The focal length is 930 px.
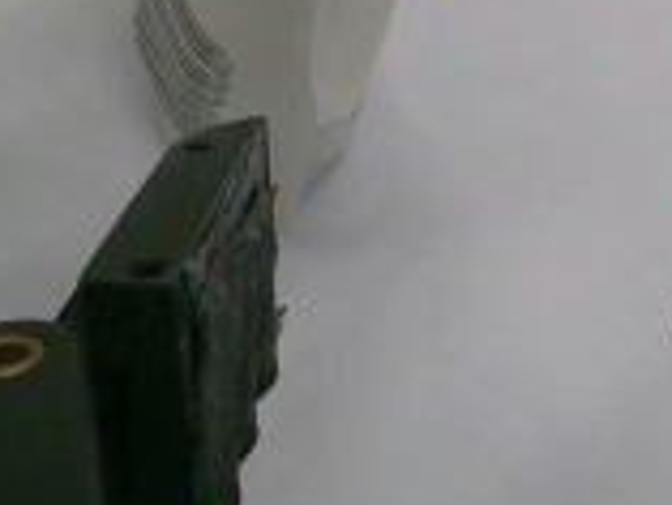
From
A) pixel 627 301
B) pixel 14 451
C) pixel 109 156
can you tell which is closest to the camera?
pixel 14 451

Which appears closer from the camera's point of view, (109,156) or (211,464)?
(211,464)

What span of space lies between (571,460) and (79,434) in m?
0.12

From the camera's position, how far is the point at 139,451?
0.256ft

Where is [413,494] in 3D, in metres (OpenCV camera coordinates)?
(0.013, 0.041, 0.160)

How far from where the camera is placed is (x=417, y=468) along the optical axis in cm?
16.2

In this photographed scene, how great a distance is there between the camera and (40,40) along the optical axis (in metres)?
0.17

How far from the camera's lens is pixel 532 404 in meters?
0.17

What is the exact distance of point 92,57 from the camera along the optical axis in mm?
175

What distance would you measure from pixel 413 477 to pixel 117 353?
95 mm

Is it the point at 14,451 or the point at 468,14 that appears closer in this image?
the point at 14,451

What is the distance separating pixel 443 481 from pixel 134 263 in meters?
0.10

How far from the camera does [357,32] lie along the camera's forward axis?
0.13m

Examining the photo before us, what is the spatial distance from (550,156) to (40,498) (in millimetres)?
158

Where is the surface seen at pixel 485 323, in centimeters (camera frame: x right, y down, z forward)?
(2.9, 1.3, 17.7)

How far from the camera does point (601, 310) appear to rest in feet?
0.61

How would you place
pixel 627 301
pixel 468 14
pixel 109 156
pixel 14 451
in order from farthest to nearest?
pixel 468 14
pixel 627 301
pixel 109 156
pixel 14 451

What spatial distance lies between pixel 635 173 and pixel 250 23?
11.3 cm

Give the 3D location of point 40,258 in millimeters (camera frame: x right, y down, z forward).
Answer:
(-48, 1, 157)

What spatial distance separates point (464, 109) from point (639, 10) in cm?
6.6

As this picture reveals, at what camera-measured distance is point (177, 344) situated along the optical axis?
0.244 feet

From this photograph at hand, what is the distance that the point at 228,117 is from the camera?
0.14 m
